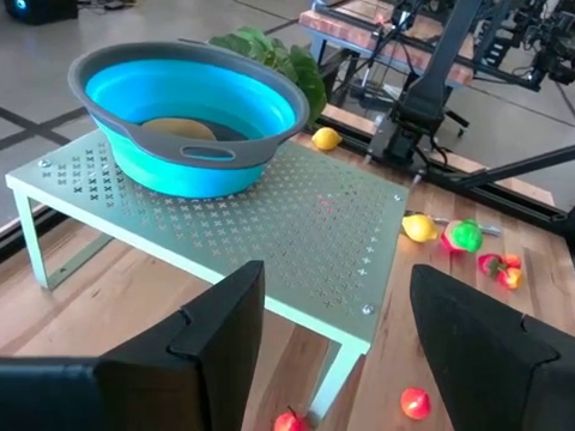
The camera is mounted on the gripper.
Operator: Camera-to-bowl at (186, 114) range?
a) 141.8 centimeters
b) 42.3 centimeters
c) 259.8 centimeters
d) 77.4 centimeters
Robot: b
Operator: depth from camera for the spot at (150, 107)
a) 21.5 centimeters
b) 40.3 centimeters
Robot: b
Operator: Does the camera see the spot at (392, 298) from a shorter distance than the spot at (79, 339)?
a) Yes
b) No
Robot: b
